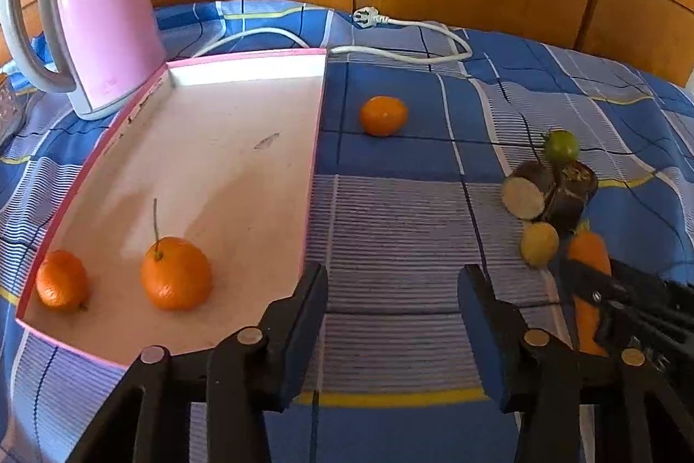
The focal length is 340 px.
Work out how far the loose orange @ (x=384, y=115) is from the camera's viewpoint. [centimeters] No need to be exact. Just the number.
26
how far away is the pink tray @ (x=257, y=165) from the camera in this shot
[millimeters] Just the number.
231
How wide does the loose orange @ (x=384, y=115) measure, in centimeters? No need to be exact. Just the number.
4
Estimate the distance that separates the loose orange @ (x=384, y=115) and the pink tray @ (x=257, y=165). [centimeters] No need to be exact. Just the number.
10
